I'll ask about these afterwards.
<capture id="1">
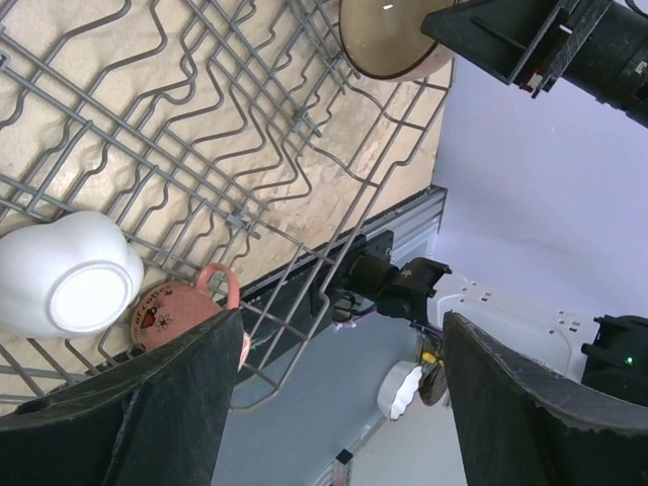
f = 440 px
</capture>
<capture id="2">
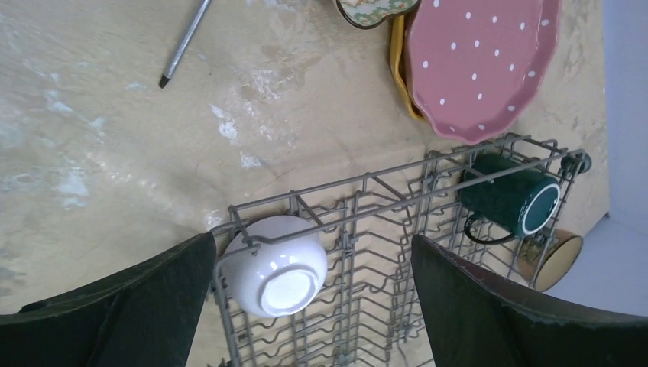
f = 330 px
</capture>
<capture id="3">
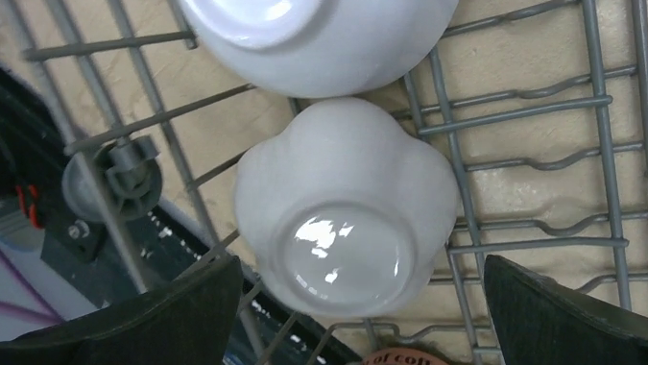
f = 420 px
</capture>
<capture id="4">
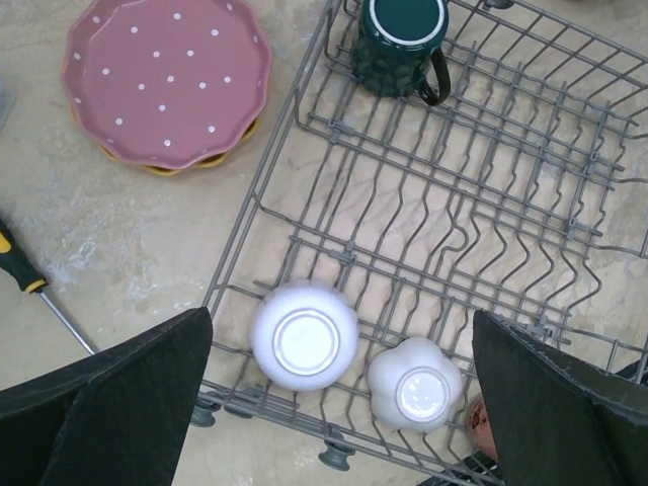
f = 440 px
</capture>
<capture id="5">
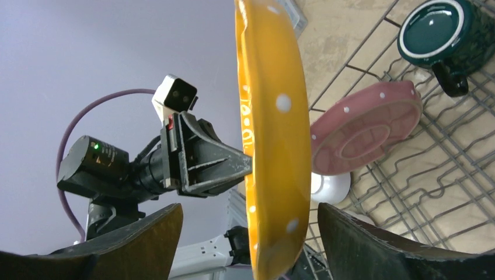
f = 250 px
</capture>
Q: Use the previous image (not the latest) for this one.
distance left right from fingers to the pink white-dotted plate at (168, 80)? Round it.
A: Left 18 cm
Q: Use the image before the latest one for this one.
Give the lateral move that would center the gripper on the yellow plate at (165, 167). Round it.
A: Left 18 cm
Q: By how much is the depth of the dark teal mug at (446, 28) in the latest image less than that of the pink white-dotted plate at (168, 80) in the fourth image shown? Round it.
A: 14 cm
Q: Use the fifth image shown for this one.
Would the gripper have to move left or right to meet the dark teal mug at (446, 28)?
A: Right
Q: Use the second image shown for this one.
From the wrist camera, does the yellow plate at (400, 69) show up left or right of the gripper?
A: Right
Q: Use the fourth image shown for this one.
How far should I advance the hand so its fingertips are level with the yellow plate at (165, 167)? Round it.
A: 25 cm
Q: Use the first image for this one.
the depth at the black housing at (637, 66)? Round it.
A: 29 cm
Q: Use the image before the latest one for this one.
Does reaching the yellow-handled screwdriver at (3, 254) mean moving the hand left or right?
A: Left
